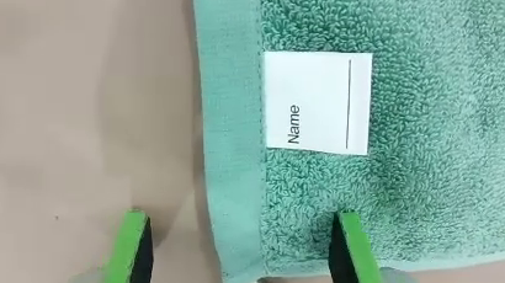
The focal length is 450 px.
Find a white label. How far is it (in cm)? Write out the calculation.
Pixel: (317, 92)
Edges: (265, 100), (369, 104)
Size in the image = √((369 − 265)² + (104 − 100)²) = 104 px
Physical size ≈ 3.2 cm
Depth = focal length × physical size / size in the image = 450 × 3.2 / 104 = 13.8 cm
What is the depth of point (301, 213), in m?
0.15
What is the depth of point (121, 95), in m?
0.14
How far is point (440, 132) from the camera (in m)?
0.14
